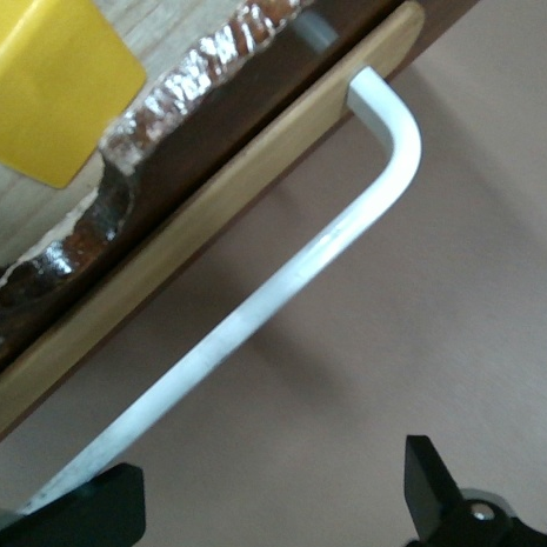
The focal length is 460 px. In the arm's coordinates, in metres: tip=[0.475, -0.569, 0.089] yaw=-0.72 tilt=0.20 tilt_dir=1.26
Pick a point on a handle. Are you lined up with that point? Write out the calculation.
Handle: pixel (375, 105)
Where the gripper would land: (296, 412)
Error right in the image ≈ 0.038 m
Error up in the image ≈ 0.113 m
Image right, in the arm's axes = (cos(yaw), sin(yaw)) = (cos(-0.72), sin(-0.72)) = (0.752, -0.659)
Image up, in the arm's axes = (-sin(yaw), cos(yaw)) = (0.659, 0.752)
Move = error right · image right + error up · image up = 0.038 · (0.752, -0.659) + 0.113 · (0.659, 0.752) = (0.103, 0.060) m
New position = tip + move = (0.475, -0.569) + (0.103, 0.060) = (0.578, -0.509) m
Length of the move = √(0.103² + 0.060²) = 0.119 m
Lined up (within 0.02 m)? 0.119 ≥ 0.02, so no
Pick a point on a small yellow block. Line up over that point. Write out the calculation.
Small yellow block: pixel (26, 79)
Where the gripper would land: (296, 412)
Error right in the image ≈ -0.080 m
Error up in the image ≈ 0.136 m
Image right, in the arm's axes = (cos(yaw), sin(yaw)) = (cos(-0.72), sin(-0.72)) = (0.752, -0.659)
Image up, in the arm's axes = (-sin(yaw), cos(yaw)) = (0.659, 0.752)
Move = error right · image right + error up · image up = -0.080 · (0.752, -0.659) + 0.136 · (0.659, 0.752) = (0.029, 0.155) m
New position = tip + move = (0.475, -0.569) + (0.029, 0.155) = (0.504, -0.414) m
Length of the move = √(0.029² + 0.155²) = 0.158 m
Lined up already (within 0.02 m)? 0.158 ≥ 0.02, so no
